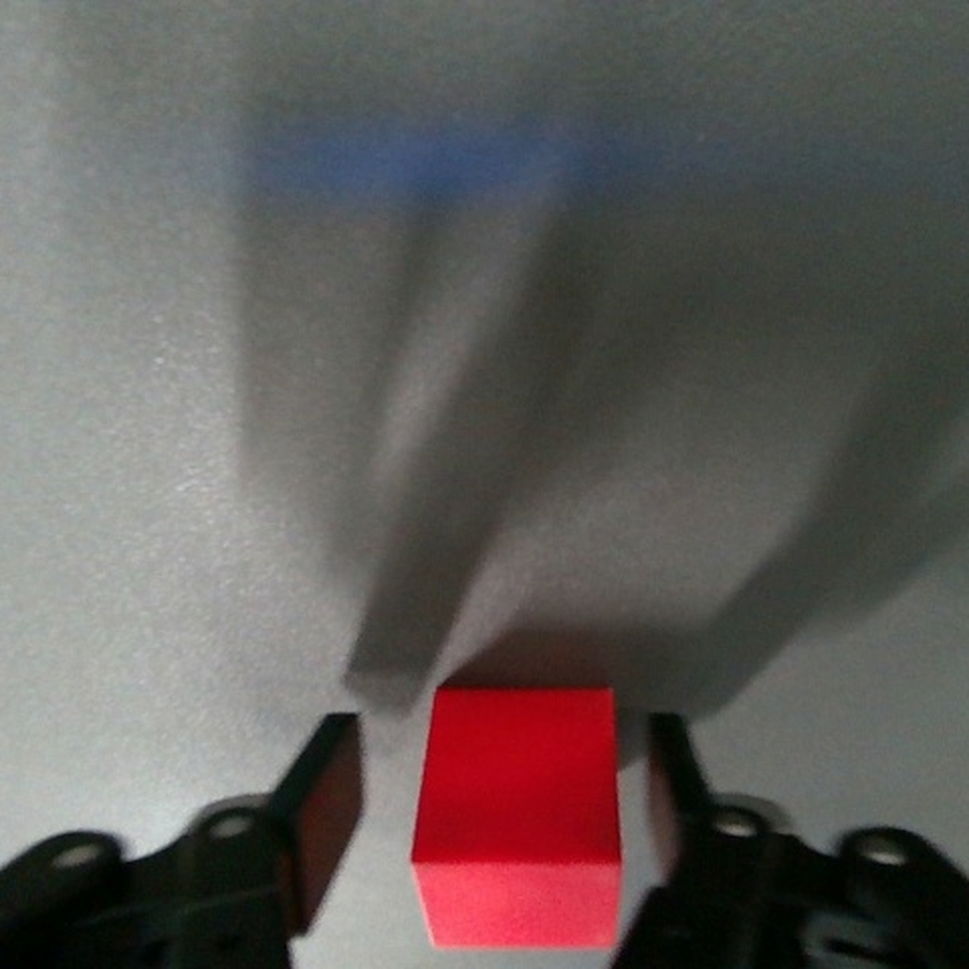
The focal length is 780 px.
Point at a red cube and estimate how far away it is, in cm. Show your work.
Pixel: (517, 848)
Edge pixels: (418, 818), (618, 818)
Size in the image = 618 - 418 = 200 px
Actual size ~ 3.2 cm
Depth = focal length * actual size / size in the image = 780 * 3.2 / 200 = 12.5 cm
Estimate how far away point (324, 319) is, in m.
0.103
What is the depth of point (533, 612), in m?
0.136
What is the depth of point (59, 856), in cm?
10.4
